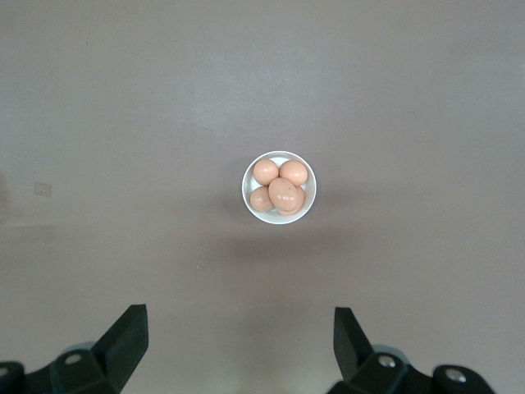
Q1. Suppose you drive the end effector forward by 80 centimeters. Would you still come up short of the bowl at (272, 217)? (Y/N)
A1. N.

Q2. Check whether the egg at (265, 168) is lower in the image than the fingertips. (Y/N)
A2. N.

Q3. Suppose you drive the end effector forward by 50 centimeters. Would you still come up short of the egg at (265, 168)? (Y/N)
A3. N.

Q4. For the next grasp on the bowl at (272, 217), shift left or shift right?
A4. Right.

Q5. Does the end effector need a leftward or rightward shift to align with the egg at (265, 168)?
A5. Right.

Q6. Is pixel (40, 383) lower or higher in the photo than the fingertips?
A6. Lower.

